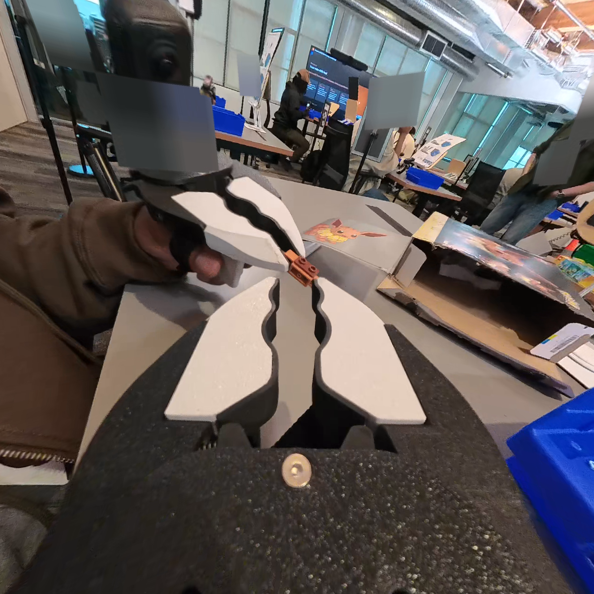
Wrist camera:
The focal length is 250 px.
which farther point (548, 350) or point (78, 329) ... point (548, 350)
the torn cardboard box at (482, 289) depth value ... 19.4 inches
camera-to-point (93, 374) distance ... 8.4 inches
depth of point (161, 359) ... 3.1 inches
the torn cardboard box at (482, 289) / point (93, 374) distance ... 24.2 inches
